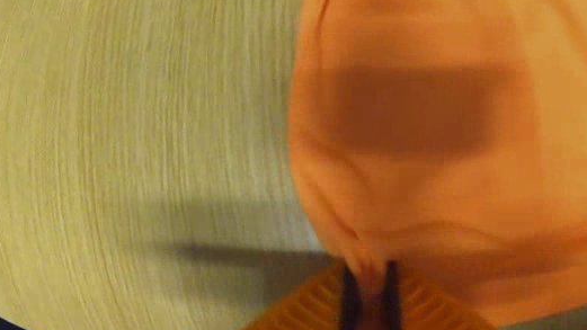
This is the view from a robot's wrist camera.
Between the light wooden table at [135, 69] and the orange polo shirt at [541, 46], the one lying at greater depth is the light wooden table.
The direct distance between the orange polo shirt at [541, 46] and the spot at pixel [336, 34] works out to 10.4 cm.
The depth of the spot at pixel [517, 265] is 13.7 cm.
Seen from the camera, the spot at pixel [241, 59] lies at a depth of 16.4 cm.
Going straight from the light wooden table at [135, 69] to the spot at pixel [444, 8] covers 16.4 cm.
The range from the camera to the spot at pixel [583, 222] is 13.0 cm.
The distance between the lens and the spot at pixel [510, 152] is 14.0 cm.
